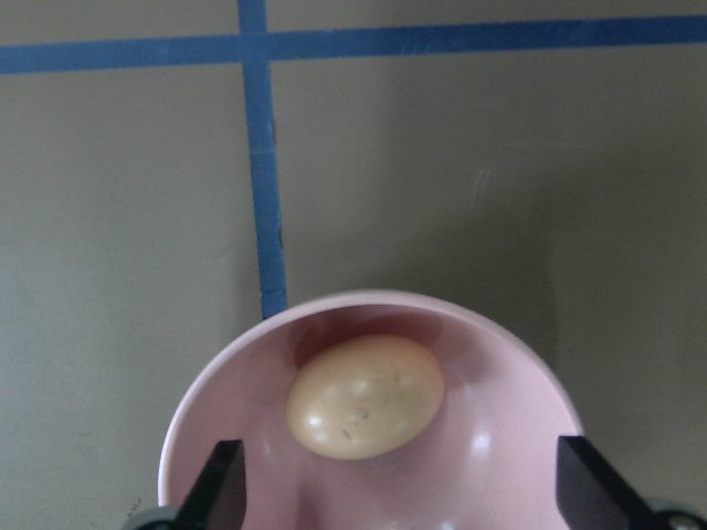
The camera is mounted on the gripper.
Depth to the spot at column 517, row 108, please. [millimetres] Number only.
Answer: 193
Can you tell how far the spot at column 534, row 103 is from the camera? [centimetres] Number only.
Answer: 19.3
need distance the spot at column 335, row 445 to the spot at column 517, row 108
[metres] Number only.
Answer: 0.142
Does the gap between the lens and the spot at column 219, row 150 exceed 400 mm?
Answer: No
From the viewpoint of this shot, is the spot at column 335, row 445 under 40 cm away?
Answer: Yes
